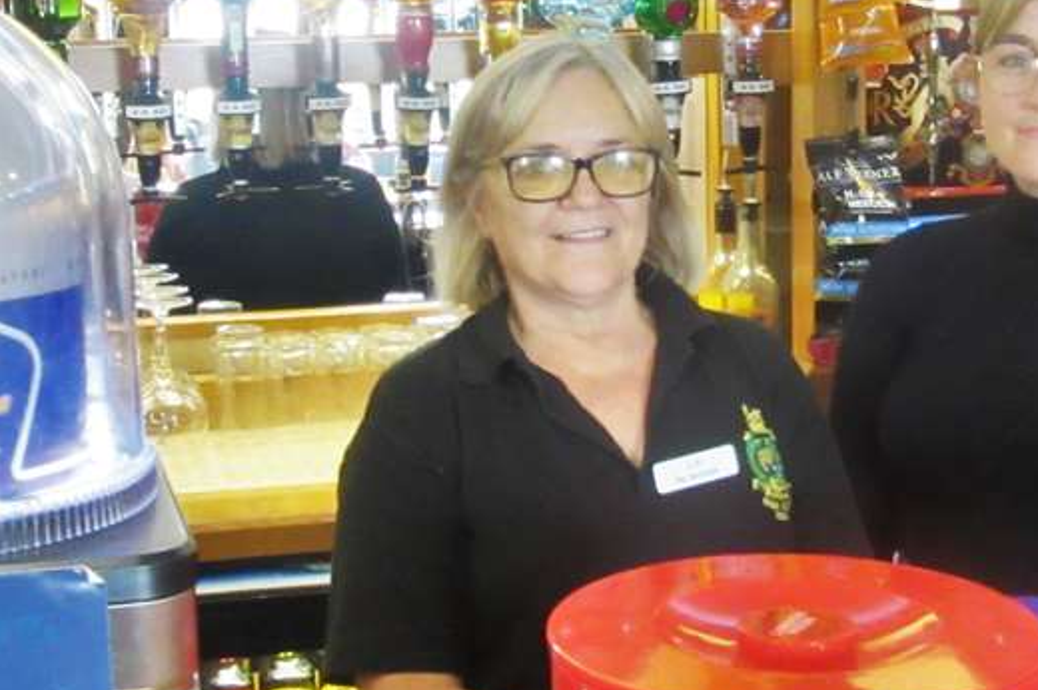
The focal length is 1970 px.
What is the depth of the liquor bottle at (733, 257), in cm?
345.7
